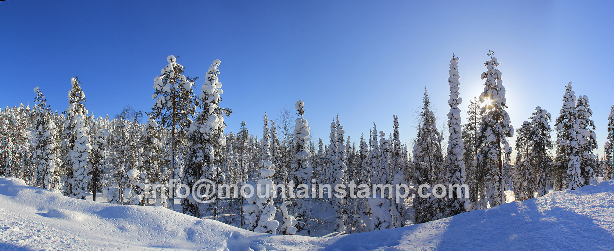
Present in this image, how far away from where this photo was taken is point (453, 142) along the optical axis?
16.1m

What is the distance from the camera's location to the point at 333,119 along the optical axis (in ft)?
101

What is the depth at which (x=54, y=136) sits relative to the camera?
21906 mm

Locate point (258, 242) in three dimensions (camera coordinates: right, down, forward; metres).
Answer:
(-1.45, 3.47, 7.14)

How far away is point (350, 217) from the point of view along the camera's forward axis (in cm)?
2353

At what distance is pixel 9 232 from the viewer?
504 cm

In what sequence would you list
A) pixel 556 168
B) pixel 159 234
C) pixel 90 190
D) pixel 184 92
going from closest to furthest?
pixel 159 234 → pixel 184 92 → pixel 556 168 → pixel 90 190

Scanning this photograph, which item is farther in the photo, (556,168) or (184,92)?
(556,168)

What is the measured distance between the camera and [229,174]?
51719mm

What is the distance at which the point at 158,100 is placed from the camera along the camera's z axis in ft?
47.6

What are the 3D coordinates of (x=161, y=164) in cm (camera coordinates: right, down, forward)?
(-1361, 369, 2261)

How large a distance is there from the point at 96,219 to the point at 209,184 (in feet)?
31.8

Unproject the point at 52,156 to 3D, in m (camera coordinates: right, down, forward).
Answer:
(-22.80, 2.73, 21.56)

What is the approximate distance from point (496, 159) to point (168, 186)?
78.0ft

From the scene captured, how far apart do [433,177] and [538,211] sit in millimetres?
9640

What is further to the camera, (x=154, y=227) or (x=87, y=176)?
(x=87, y=176)

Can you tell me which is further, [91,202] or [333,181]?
[333,181]

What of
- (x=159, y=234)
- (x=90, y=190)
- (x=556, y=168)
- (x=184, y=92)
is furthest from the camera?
(x=90, y=190)

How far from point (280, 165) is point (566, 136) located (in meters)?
25.6

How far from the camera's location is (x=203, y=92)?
15.7m

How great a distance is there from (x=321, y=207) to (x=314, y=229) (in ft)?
33.4

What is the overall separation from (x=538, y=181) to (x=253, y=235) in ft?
96.3

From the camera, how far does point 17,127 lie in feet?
168
